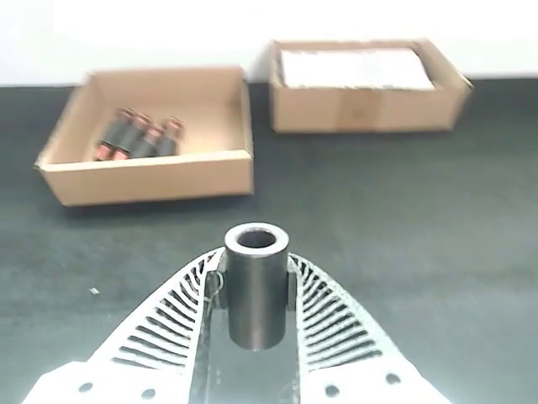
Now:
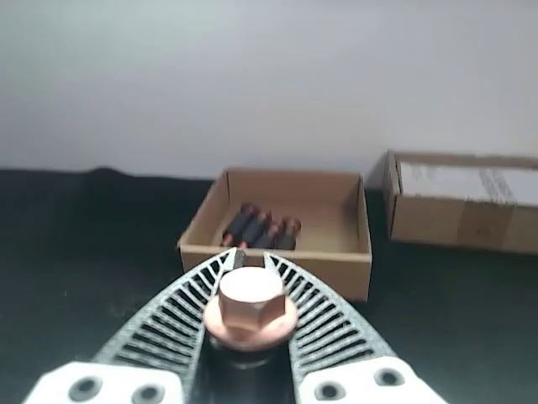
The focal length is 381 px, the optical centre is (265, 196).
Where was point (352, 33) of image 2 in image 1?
out of view
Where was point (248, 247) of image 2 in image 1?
[126, 156]
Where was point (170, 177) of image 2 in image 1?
[29, 85]
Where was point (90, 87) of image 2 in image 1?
out of view
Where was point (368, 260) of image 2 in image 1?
[249, 156]
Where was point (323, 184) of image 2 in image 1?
[205, 81]
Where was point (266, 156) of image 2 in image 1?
[140, 51]
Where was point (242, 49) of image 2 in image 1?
out of view
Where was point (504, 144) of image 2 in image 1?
[382, 25]
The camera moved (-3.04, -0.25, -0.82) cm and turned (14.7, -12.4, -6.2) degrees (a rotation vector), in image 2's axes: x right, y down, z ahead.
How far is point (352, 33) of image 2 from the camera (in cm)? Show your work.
Match in image 1: out of view, so can't triangulate
Depth by eye ≈ 39.9 cm
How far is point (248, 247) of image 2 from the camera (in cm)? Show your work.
Match in image 1: (126, 156)
Lens distortion: small
Corrected for the turn = (126, 156) rotated by (-14.7, 12.4, 6.2) degrees = (214, 244)
Shift in x = 214 − 248 = -34 px
Pixels from centre = 214 − 265 = -51 px
Depth = (focal length × move right − pixels from centre × move ahead) / shift = (381 × (-3.04) − (-51) × (-0.82)) / (-34) = (-1158.24 − 41.82) / (-34) = -1200.06 / (-34) = 35.3 cm
